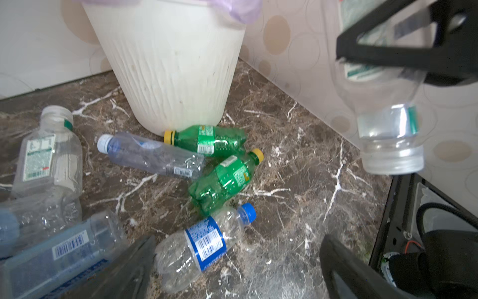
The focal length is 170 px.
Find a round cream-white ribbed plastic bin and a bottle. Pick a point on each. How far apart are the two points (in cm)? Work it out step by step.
Round cream-white ribbed plastic bin: at (171, 44), depth ≈ 21.0 cm
Bottle: at (190, 250), depth ≈ 21.8 cm
Gap across the image ≈ 24.8 cm
Depth gap = 21.8 - 21.0 = 0.8 cm
Distance = √(gap across the image² + depth gap²) = √(24.8² + 0.8²) = 24.8 cm
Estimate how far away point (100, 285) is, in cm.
6.1
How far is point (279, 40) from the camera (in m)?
0.57
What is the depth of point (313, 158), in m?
0.43
